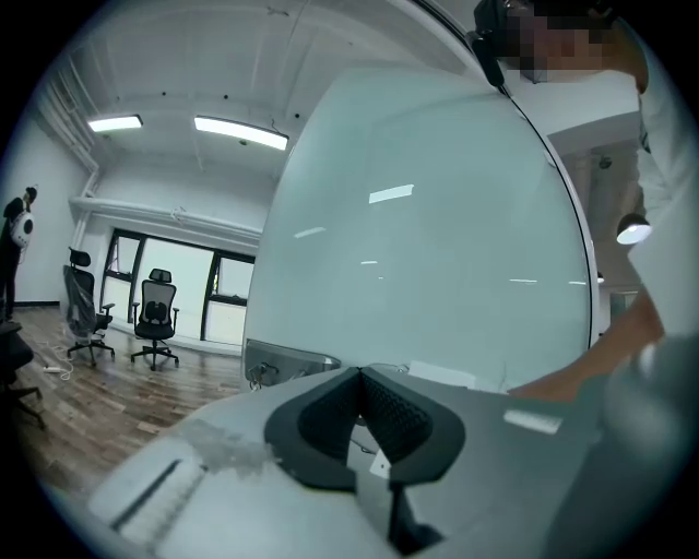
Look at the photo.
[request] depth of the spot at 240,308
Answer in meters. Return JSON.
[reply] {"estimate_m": 2.51}
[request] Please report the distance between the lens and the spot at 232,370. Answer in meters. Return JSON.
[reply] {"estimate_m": 1.72}
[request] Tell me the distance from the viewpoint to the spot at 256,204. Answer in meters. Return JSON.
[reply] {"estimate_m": 2.42}
